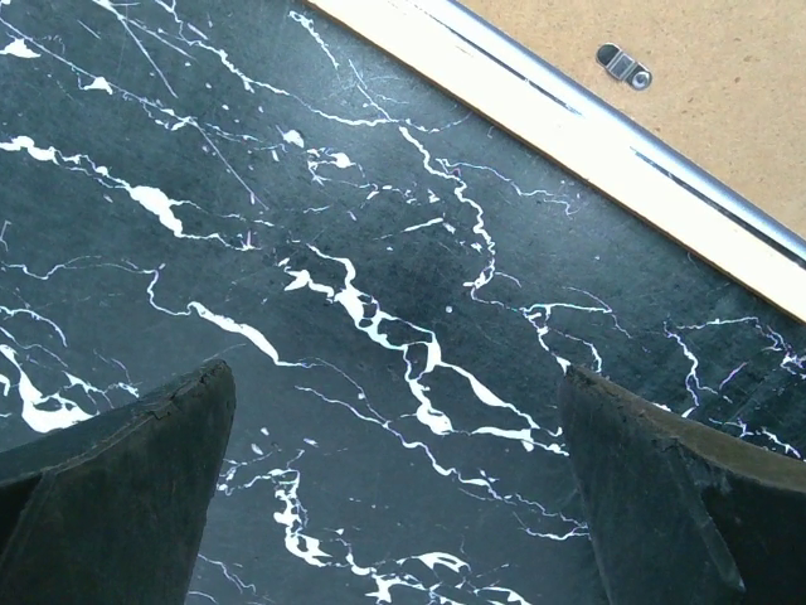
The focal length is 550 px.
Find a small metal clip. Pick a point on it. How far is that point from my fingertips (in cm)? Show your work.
Where the fingertips would meet: at (394, 372), depth ≈ 14.9 cm
Small metal clip: at (626, 69), depth ≈ 20.2 cm
Ahead = object depth − fingertip depth = 20.2 − 14.9 = 5.3 cm
Right of the fingertips ≈ 8.6 cm
Down from the fingertips ≈ -10.7 cm
Distance = √(ahead² + right² + down²) = √(5.3² + 8.6² + (-10.7)²) = 14.7 cm
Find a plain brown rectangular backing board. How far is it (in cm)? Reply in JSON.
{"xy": [792, 97], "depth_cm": 19.9}
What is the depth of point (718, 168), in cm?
21.6
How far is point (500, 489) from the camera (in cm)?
28.3
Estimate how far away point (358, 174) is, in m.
0.234
